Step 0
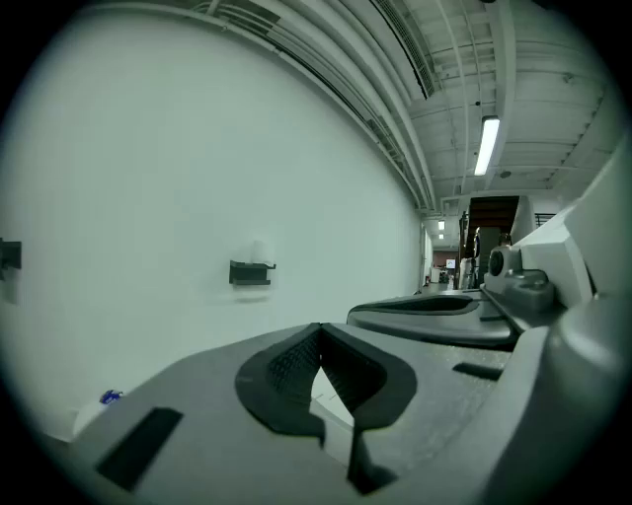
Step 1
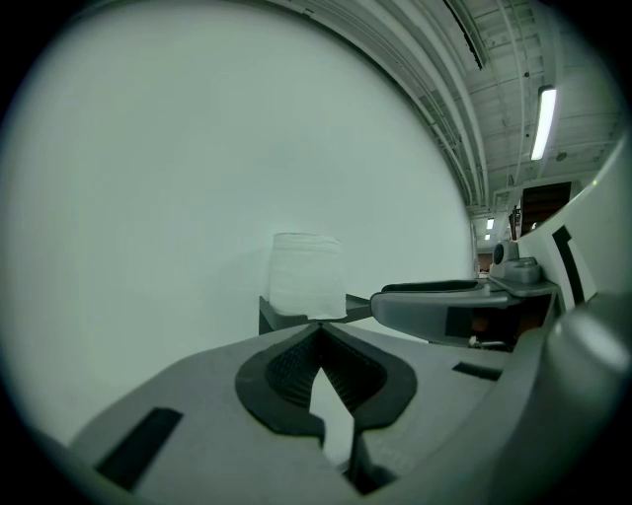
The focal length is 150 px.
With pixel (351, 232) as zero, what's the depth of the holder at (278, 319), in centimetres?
-19.7
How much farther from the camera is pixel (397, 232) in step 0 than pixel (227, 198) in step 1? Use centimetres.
193.5
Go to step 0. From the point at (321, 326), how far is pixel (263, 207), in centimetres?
69.1
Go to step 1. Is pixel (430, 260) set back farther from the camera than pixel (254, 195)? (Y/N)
Y
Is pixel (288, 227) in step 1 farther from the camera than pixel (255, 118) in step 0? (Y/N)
N
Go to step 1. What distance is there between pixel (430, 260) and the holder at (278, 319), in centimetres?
79.5
